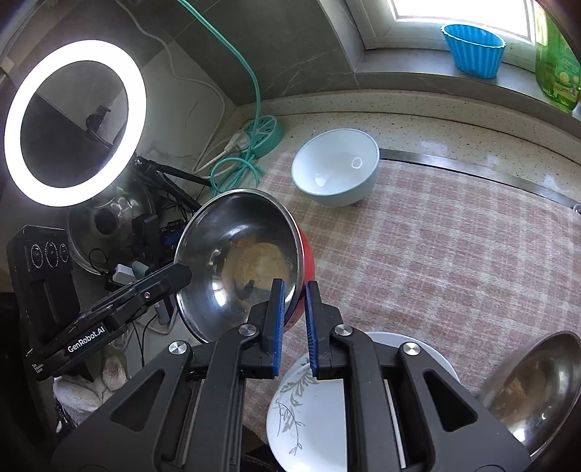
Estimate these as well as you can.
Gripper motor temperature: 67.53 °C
**Verify: point 365,165 has smaller depth from the camera than point 103,269. True or false?**
true

**Depth estimate for point 261,78, please.**
41.7 centimetres

**How far is the sill @ 417,64 away from point 252,155?**
38.0 centimetres

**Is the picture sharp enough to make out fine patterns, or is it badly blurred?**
It is fairly sharp, with fine patterns on the surfaces easy to make out.

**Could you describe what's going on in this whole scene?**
A black gripper with blue on one of its fingers reaches over a table with a checked cloth, right by a shiny metal bowl with a red outside. Other bowls and a white plate with a leafy design sit nearby, with a window ledge behind them. On the left are a bright ring light, cables and some dark equipment.

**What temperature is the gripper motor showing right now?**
The gripper motor is at 67.53 °C.

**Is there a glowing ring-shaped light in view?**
Yes, there is.

**Which has the larger distance to the camera, the sill @ 417,64 or point 169,337?**
point 169,337

